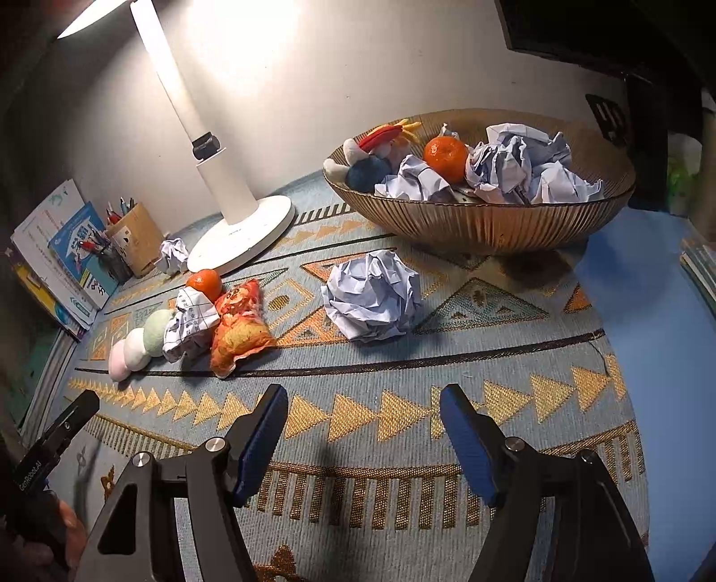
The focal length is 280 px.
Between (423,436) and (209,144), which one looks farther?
(209,144)

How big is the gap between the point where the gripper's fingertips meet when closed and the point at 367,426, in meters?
0.020

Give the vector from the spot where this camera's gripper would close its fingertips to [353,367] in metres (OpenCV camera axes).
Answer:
(-0.006, -0.007, 0.030)

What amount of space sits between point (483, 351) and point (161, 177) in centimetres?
53.3

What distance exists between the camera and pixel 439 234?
0.468 ft

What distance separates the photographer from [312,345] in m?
0.179

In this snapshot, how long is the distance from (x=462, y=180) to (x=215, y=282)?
0.781 feet

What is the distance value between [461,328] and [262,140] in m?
0.360

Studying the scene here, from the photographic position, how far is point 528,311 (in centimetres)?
14.8

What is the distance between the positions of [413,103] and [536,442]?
0.366 m

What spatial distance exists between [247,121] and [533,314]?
0.403 metres

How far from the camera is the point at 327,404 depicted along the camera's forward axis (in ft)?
0.485

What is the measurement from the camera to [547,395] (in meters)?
0.113

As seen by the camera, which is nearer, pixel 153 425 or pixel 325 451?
pixel 325 451

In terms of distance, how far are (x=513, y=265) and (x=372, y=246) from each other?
0.386ft

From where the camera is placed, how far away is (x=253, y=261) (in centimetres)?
27.6

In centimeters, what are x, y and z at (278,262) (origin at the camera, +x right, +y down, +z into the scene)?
(-8.2, -5.4, 25.9)

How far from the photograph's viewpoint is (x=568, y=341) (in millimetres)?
127

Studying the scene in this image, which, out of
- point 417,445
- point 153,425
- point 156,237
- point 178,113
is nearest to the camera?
point 417,445

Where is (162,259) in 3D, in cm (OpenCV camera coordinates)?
(-27.7, -8.0, 30.5)

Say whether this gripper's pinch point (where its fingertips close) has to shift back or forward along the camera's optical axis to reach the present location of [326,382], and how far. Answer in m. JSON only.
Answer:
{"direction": "forward", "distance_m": 0.029}

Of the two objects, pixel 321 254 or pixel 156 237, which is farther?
pixel 156 237

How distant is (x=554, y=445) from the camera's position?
0.317 ft

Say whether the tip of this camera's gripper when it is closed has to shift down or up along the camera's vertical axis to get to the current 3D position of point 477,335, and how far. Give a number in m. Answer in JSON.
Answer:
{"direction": "up", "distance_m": 0.026}

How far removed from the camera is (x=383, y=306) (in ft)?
0.476

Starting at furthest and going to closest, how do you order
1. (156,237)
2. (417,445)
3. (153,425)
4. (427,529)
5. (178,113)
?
(156,237) → (178,113) → (153,425) → (417,445) → (427,529)

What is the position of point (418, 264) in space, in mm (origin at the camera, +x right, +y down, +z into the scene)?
(43, -39, 201)
